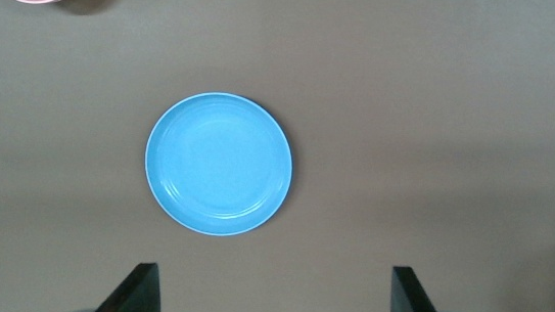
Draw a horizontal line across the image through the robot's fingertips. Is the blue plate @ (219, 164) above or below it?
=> above
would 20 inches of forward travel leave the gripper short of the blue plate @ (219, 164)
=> no
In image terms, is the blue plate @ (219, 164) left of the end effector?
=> yes
